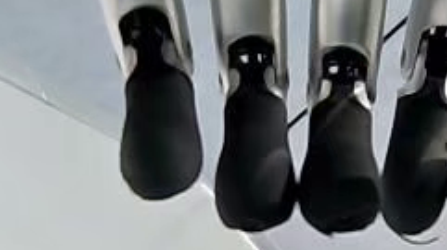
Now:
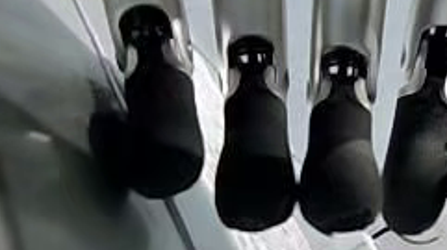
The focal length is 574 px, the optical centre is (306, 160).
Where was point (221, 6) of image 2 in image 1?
on the gripper
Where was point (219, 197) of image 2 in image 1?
on the gripper
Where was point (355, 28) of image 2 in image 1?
on the gripper
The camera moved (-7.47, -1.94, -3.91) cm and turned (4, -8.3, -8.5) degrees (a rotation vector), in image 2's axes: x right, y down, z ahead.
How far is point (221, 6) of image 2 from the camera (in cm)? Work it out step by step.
In image 1: it moves with the camera, so can't triangulate
Estimated depth ≈ 12.7 cm
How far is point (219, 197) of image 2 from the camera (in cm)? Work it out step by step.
In image 1: it moves with the camera, so can't triangulate
Estimated depth ≈ 11.9 cm
